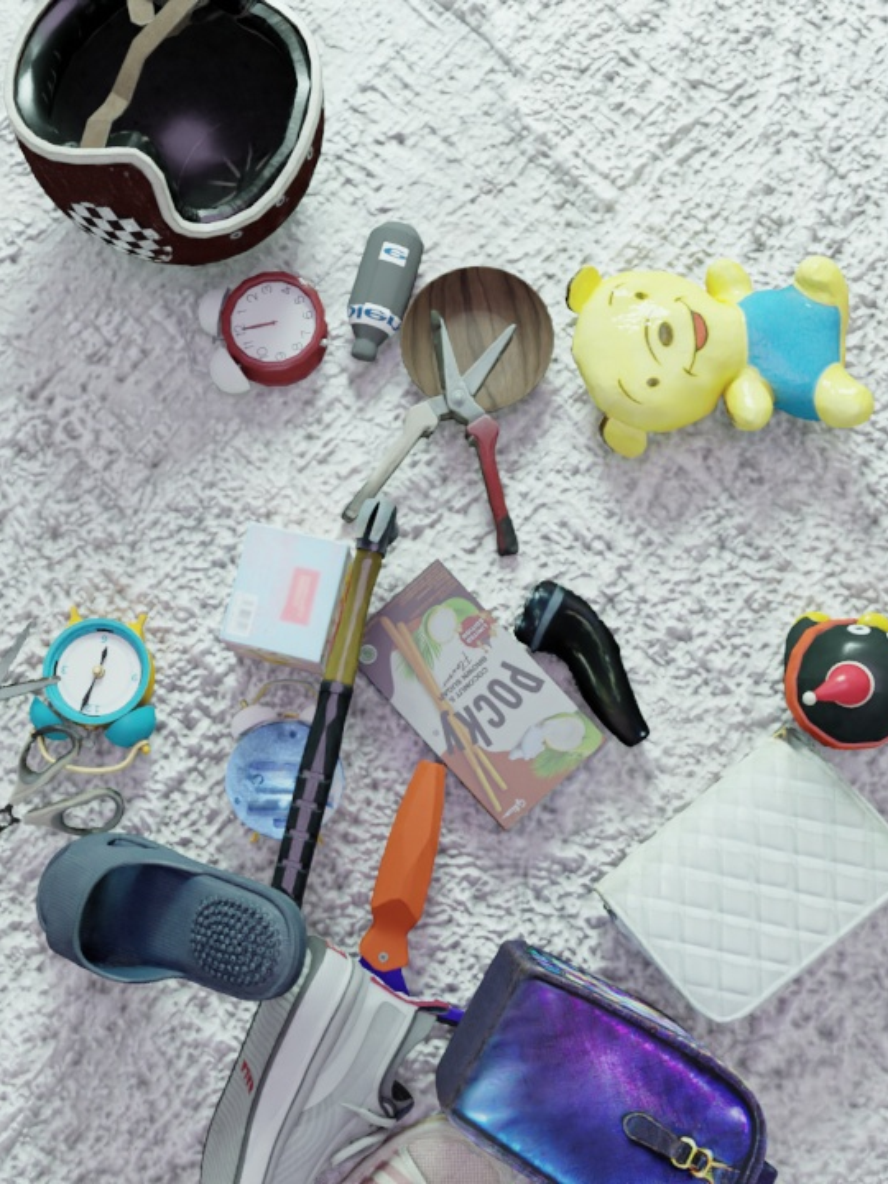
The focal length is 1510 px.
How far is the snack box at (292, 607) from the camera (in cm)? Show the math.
Opposite edges: (300, 532), (266, 660)
Physical span parallel to the image plane ≈ 9.9 cm
Span in pixels = √((300 - 266)² + (660 - 532)²) = 132 px
Distance from the camera = focal length × physical span / span in pixels = 1510 × 9.9 / 132 = 113.2 cm
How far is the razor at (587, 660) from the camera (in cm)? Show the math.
Opposite edges: (523, 604), (649, 732)
Physical span parallel to the image plane ≈ 13.4 cm
Span in pixels = √((649 - 523)² + (732 - 604)²) = 180 px
Distance from the camera = focal length × physical span / span in pixels = 1510 × 13.4 / 180 = 112.4 cm
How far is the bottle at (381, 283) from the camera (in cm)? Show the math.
Opposite edges: (403, 222), (361, 360)
Physical span parallel to the image plane ≈ 11.4 cm
Span in pixels = √((403 - 361)² + (360 - 222)²) = 144 px
Distance from the camera = focal length × physical span / span in pixels = 1510 × 11.4 / 144 = 119.5 cm
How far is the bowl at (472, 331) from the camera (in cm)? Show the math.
Opposite edges: (398, 339), (554, 339)
Physical span parallel to the image plane ≈ 12.2 cm
Span in pixels = 554 - 398 = 156 px
Distance from the camera = focal length × physical span / span in pixels = 1510 × 12.2 / 156 = 118.1 cm
